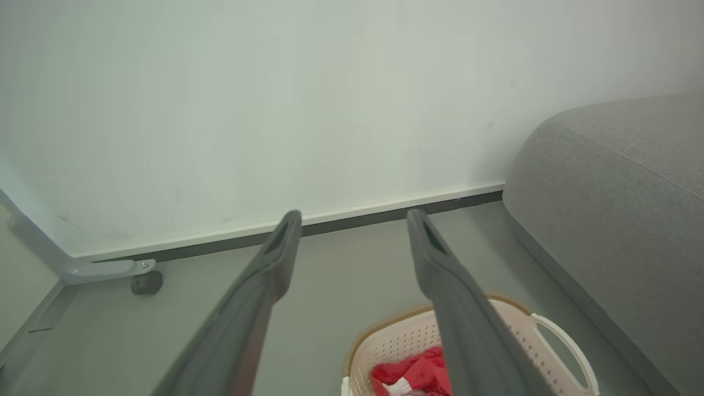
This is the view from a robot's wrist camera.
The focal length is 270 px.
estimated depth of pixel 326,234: 73.6 cm
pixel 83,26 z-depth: 39.2 cm
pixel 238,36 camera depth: 44.7 cm
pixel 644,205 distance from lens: 35.3 cm
